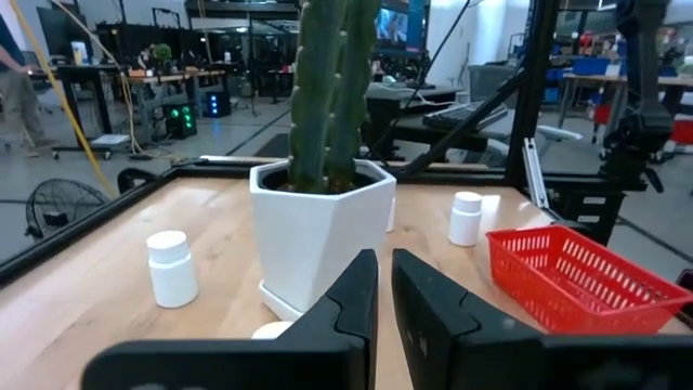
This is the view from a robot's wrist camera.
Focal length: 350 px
A point further along the ray from the green cactus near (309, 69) past the white-capped bottle near (171, 265) lies on which side of the white-capped bottle near (171, 265), right or left? Answer in JSON.
Answer: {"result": "left"}
Looking from the bottom of the picture upward, is the green cactus seen later than the round cap near (167, 244)? Answer in JSON.
Answer: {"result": "yes"}
If I drag the green cactus straight toward the round cap near (167, 244), which way does it move in the image, left or right? Answer in JSON.
Answer: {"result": "left"}
